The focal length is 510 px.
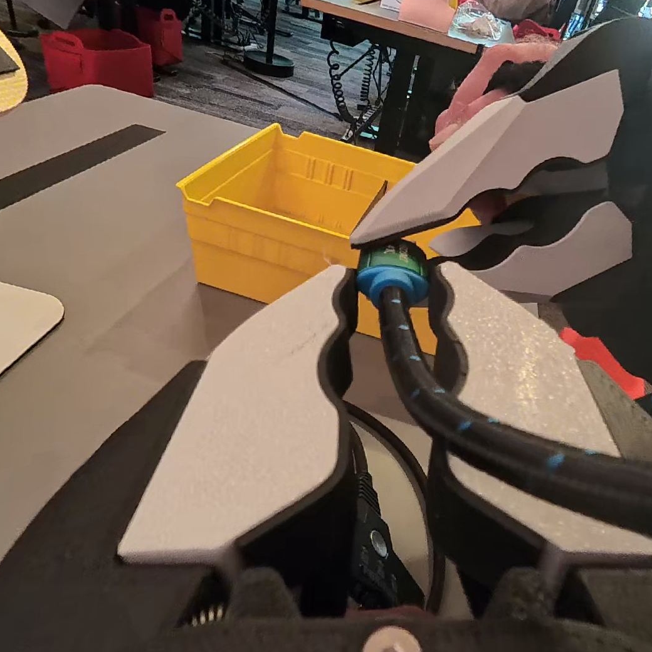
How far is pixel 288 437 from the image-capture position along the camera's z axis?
8.0 cm

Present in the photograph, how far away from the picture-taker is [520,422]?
0.252ft

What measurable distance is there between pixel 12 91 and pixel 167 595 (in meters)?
0.427

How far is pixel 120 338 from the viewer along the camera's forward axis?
1.442 feet

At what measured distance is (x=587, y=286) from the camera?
0.167m

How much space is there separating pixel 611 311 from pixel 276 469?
29.5 cm

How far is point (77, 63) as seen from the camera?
255.2 centimetres

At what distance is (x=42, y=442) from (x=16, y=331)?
113mm

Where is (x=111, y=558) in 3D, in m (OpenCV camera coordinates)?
(-0.025, 0.028, 0.067)

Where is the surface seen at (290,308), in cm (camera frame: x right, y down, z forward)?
(-0.6, -0.4, 11.0)

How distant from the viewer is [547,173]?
168 mm

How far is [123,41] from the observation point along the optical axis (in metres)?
2.829

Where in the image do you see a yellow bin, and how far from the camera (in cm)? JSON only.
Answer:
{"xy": [275, 217], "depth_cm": 42.3}

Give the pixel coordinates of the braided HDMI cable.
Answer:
(542, 446)

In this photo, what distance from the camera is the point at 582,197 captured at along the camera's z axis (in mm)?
164

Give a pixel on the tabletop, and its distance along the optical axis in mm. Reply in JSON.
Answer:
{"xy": [66, 263], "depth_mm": 508}
